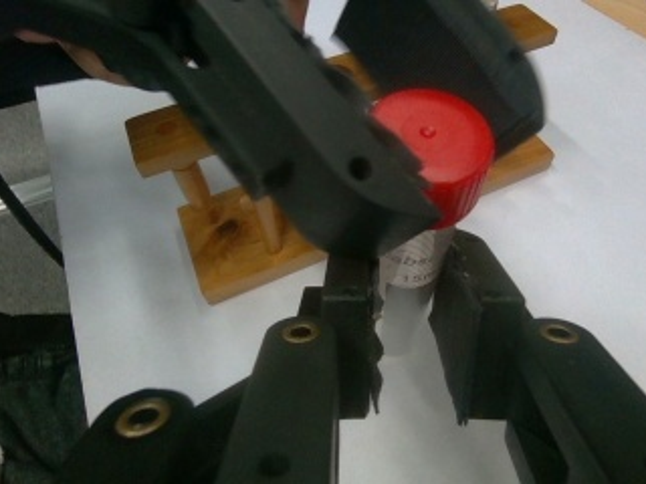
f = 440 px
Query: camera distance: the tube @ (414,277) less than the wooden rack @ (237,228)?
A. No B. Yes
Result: B
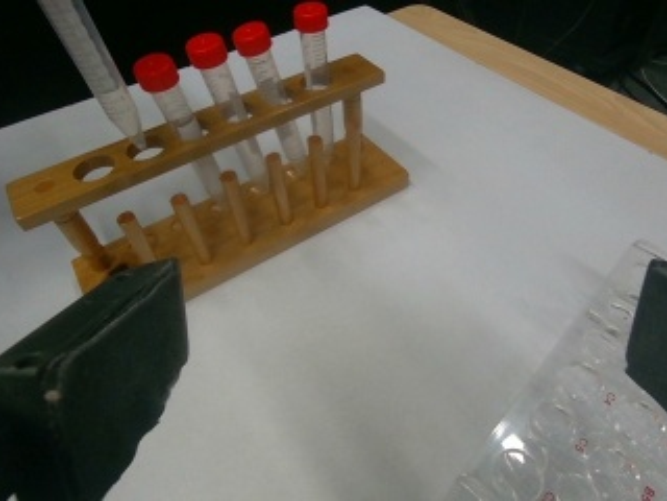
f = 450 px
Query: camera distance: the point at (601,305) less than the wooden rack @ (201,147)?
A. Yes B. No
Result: A
